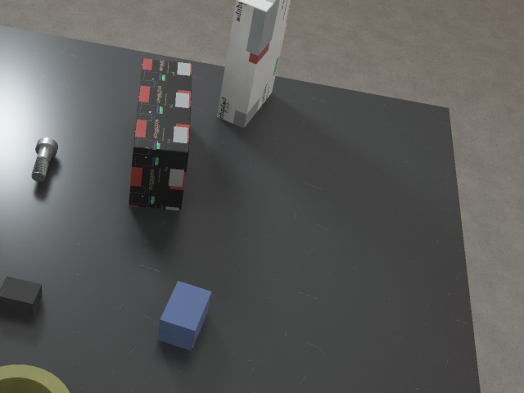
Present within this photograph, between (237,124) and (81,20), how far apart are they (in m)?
1.686

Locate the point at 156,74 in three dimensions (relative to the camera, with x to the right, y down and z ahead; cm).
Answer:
(-12.4, -14.3, 101.7)

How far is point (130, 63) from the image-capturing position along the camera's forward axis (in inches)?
46.24

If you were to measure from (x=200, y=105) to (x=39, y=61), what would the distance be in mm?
221

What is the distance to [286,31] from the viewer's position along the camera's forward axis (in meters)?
2.794

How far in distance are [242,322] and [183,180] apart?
175 mm

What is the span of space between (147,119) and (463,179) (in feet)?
5.292

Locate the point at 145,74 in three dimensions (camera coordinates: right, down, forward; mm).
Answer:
(-137, -143, 1015)

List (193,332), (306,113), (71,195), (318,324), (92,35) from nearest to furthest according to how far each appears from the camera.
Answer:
(193,332) < (318,324) < (71,195) < (306,113) < (92,35)

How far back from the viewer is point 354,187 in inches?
42.24

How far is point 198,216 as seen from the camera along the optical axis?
3.264 feet

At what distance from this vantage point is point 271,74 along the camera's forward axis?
1136 millimetres

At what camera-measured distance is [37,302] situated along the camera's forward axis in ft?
2.841

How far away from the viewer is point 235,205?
1.016 m

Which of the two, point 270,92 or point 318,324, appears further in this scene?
point 270,92

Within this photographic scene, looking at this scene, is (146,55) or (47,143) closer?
(47,143)

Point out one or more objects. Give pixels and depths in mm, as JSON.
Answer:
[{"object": "block", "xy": [20, 295], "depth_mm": 853}, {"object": "bolt", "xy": [43, 157], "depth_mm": 994}]

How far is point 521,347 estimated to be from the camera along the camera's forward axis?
2.027 m
